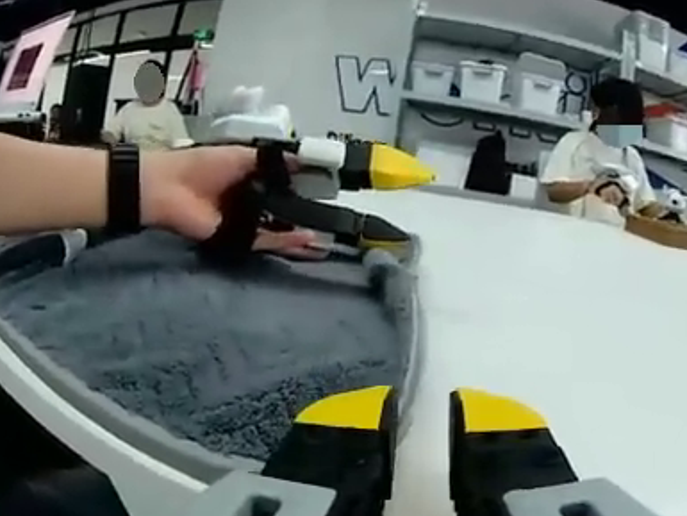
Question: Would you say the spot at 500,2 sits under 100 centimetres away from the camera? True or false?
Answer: False.

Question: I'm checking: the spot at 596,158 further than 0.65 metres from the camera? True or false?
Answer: True.

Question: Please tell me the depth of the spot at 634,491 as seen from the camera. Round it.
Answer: 9 centimetres.

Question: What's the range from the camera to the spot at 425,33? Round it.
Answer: 225 centimetres.

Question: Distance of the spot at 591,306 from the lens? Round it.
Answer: 27 centimetres.

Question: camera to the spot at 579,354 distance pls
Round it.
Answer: 19 centimetres.

